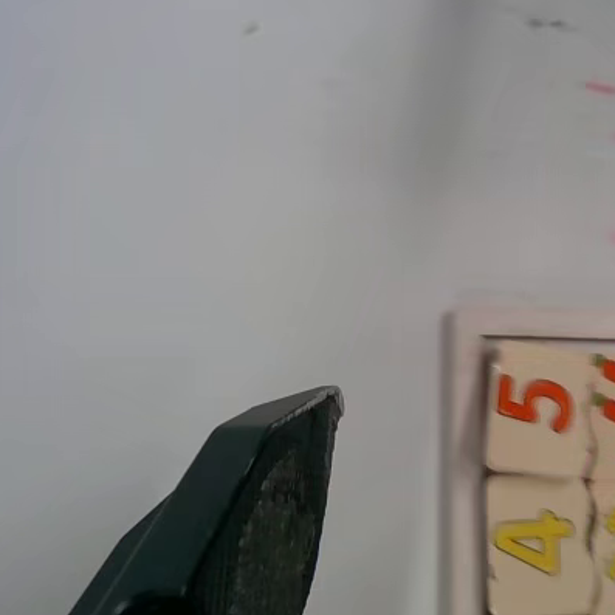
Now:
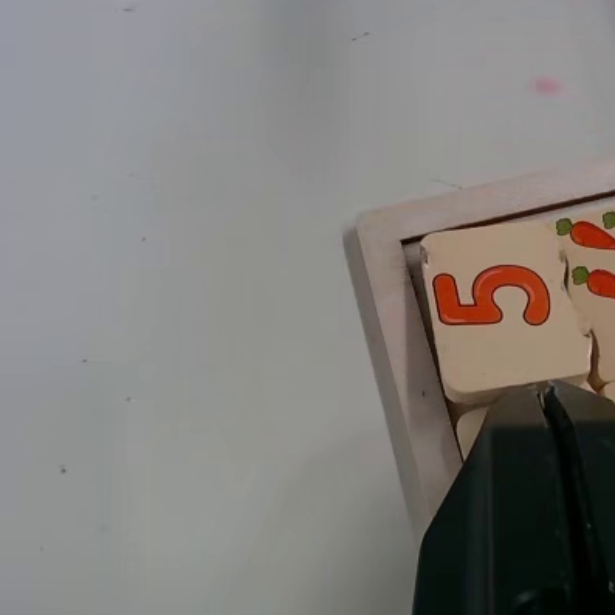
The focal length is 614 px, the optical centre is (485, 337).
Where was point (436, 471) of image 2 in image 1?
[464, 509]
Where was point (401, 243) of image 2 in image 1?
[482, 338]
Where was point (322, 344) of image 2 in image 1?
[410, 397]
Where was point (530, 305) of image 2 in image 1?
[558, 416]
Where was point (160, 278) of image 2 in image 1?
[308, 314]
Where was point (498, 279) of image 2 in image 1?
[541, 390]
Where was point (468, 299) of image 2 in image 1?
[517, 399]
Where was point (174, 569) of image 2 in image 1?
hidden
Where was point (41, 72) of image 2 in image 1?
[253, 124]
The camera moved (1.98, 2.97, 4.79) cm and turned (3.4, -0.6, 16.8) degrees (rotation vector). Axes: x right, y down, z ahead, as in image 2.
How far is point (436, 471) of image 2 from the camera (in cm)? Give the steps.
Match in image 1: (464, 509)
Lens distortion: small
With the camera's turn undone = (464, 509) rotated by (-3.4, 0.6, -16.8) degrees = (527, 546)
Shift in x = 527 - 436 = 91 px
Pixels from centre = 527 - 485 = 42 px
Depth = (focal length · move right - pixels from centre · move ahead) / shift = (614 · 1.98 - 42 · 4.79) / 91 = (1215.72 - 201.18) / 91 = 1014.54 / 91 = 11.1 cm
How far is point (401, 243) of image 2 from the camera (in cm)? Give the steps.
Match in image 1: (482, 338)
Lens distortion: small
With the camera's turn undone = (482, 338) rotated by (-3.4, 0.6, -16.8) degrees = (494, 374)
Shift in y = 374 - 243 = 131 px
Pixels from centre = 374 - 337 = 37 px
Depth = (focal length · move down - pixels from centre · move ahead) / shift = (614 · 2.97 - 37 · 4.79) / 131 = (1823.58 - 177.23) / 131 = 1646.35 / 131 = 12.6 cm
